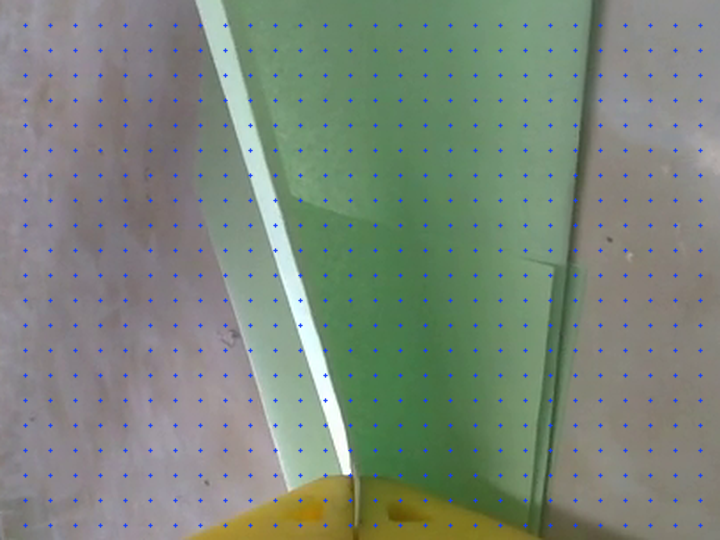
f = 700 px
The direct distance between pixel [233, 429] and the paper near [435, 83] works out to 0.09 metres.
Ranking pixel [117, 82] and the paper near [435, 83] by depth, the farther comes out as pixel [117, 82].
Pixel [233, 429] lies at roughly 0.14 metres from the camera.
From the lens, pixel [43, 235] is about 0.26 metres away.
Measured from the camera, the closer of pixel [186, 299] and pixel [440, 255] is pixel [440, 255].
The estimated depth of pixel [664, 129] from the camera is 0.07 metres.
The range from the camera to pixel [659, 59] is 0.07 metres.
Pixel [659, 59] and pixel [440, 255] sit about 0.03 metres from each other.
